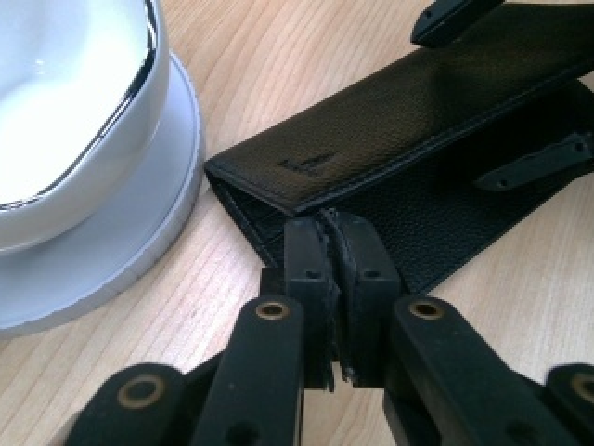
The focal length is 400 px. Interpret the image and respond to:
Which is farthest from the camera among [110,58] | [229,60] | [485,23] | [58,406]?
[229,60]

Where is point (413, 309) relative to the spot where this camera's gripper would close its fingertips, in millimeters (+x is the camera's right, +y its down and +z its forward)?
(15, 8, -42)

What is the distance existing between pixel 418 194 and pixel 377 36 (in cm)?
10.4

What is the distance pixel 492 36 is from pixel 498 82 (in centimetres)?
5.1

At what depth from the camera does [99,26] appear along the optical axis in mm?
166

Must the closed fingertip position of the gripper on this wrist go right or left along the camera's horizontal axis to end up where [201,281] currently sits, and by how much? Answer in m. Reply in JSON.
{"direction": "left", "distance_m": 0.047}

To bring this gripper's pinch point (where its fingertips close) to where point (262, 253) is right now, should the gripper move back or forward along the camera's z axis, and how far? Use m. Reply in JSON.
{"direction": "forward", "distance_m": 0.050}

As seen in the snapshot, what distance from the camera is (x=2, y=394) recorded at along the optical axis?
0.484 feet

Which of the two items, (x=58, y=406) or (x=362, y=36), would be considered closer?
(x=58, y=406)

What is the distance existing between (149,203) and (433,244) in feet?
0.402

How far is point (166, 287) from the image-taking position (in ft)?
0.550

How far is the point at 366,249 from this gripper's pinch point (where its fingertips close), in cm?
2.9

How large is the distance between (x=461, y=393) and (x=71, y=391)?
0.150 metres

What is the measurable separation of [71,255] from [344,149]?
0.373 feet

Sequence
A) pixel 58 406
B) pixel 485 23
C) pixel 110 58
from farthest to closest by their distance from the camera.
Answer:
pixel 485 23 → pixel 110 58 → pixel 58 406

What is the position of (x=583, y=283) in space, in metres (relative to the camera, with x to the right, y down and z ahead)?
(0.128, 0.027, 0.183)

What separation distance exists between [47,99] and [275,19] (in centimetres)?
12.8

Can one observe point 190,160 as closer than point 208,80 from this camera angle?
Yes

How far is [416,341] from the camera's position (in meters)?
0.064

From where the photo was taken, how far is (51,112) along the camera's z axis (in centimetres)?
17.5

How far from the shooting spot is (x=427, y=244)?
17.6 cm

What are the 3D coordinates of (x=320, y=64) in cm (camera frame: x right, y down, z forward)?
(1.2, -8.6, 21.9)

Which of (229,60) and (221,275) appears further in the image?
(229,60)

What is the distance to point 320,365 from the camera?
8.0 centimetres

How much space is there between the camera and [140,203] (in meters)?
0.167

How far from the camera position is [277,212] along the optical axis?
0.556ft

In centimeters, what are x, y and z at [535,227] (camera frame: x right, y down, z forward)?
(11.2, 0.2, 19.1)
